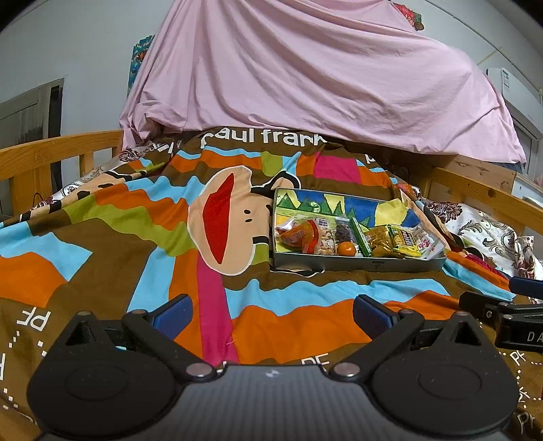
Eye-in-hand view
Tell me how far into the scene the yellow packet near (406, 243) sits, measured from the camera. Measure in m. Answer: 0.425 meters
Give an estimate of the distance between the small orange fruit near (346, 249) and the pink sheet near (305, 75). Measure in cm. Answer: 63.9 centimeters
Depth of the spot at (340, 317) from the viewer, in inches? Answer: 11.6 inches
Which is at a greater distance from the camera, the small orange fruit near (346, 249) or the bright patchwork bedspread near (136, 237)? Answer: The small orange fruit
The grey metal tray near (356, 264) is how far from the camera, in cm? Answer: 40.2 centimeters
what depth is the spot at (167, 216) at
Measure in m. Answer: 0.411 meters
